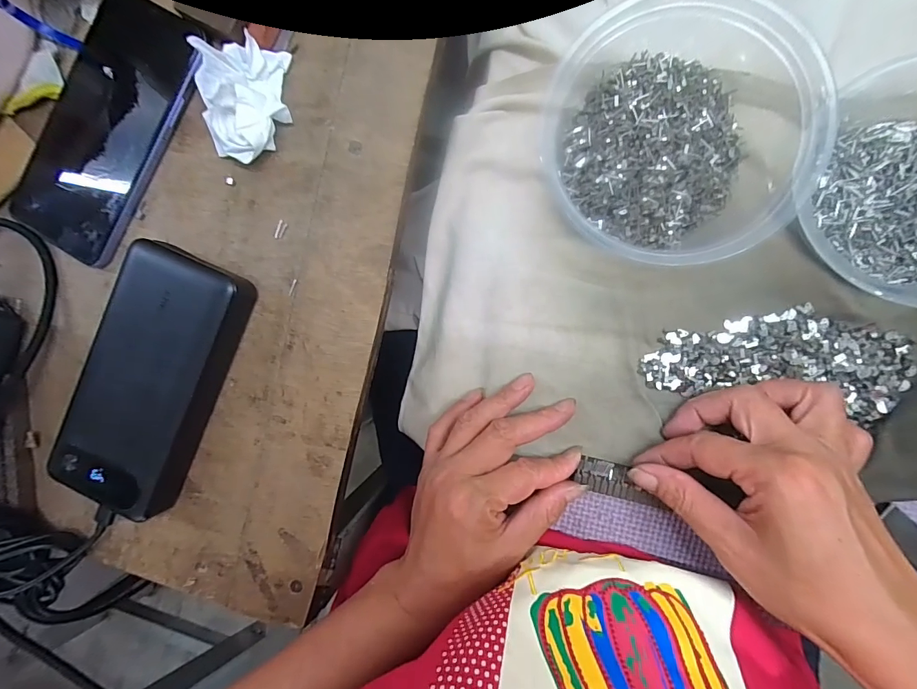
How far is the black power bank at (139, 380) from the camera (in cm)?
24.8
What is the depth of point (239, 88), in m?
0.217
